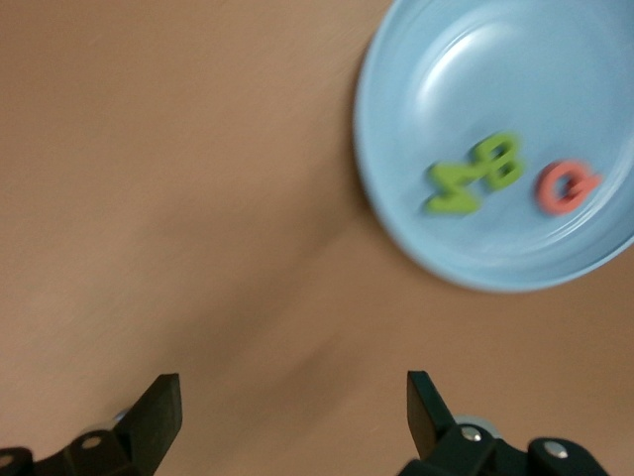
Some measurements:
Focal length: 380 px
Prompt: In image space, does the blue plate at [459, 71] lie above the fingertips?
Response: yes

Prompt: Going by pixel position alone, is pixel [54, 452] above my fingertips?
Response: no

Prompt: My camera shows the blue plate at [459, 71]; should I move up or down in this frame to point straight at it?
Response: up

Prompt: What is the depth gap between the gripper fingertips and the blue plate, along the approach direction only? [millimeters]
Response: 74

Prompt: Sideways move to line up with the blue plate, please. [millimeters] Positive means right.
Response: 93

